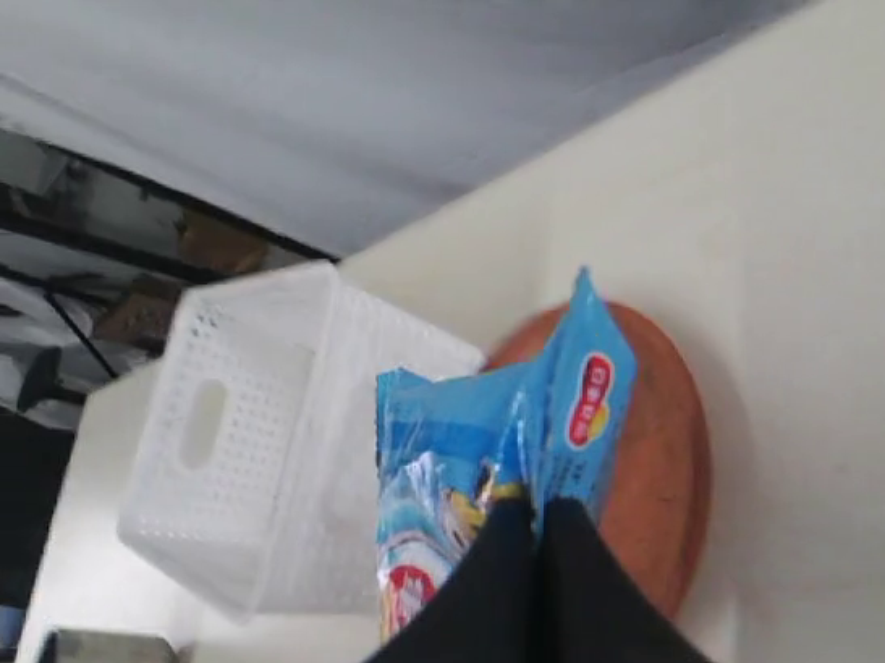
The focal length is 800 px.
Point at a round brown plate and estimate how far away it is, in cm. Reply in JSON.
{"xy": [656, 513], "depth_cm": 26.9}
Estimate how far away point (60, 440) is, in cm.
167.4
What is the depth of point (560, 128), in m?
0.950
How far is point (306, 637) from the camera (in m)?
0.449
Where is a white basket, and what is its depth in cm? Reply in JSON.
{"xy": [249, 502], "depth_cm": 50.2}
